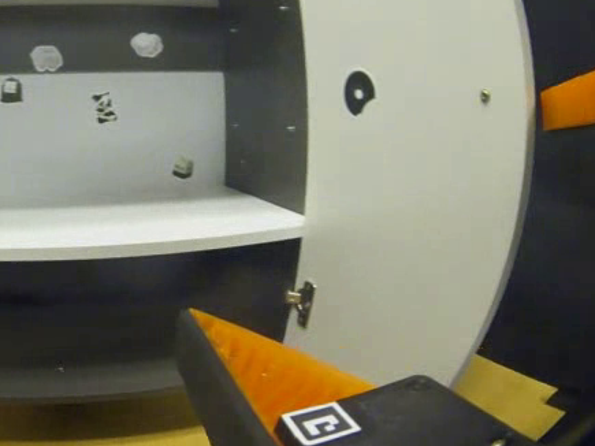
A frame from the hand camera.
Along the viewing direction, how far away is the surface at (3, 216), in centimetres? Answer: 43.4 cm
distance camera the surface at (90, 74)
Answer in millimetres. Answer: 549 mm
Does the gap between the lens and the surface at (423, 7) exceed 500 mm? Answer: No
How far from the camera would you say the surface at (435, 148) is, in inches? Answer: 12.8 in
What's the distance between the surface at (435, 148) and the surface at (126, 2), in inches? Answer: 20.5 in
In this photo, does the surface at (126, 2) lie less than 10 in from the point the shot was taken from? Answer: No
